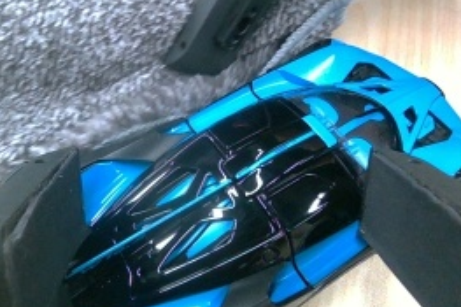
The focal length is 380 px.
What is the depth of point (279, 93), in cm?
12.5
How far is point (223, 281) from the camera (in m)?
0.09
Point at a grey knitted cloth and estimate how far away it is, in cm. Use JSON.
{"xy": [32, 49], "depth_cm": 11.5}
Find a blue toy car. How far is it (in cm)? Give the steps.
Location: (223, 195)
Edges: (209, 106), (300, 302)
Size in pixels = √((300 - 209)² + (302 - 106)²) = 216 px
Physical size ≈ 6.1 cm
Depth = focal length × physical size / size in pixels = 380 × 6.1 / 216 = 10.7 cm
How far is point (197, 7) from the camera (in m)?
0.12
